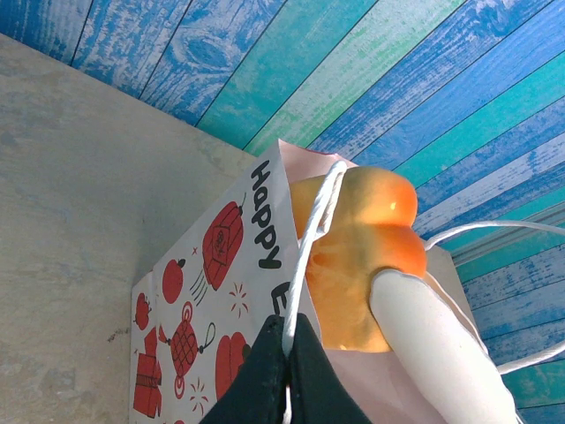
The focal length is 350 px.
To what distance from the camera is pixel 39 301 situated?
31.0 centimetres

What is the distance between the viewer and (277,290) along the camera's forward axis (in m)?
0.163

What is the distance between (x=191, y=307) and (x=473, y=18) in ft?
1.711

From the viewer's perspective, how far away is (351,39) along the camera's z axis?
483 millimetres

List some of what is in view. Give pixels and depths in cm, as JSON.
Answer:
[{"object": "bread", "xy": [362, 256], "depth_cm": 16.2}]

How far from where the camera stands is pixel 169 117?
53.1 centimetres

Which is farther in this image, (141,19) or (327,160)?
(141,19)

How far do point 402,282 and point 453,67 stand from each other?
50.1cm

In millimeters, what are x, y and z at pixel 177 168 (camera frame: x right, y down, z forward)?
(-153, -63, 491)

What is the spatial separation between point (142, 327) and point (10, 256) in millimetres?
137

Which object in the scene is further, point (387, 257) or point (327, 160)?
point (327, 160)

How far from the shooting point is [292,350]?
7.3 cm

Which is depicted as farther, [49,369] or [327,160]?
[49,369]

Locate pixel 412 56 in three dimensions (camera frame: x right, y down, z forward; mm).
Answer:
(192, -232, 511)

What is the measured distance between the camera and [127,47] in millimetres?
463

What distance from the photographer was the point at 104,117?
17.80 inches

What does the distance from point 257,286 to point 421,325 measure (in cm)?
8.0

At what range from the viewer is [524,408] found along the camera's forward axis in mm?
785
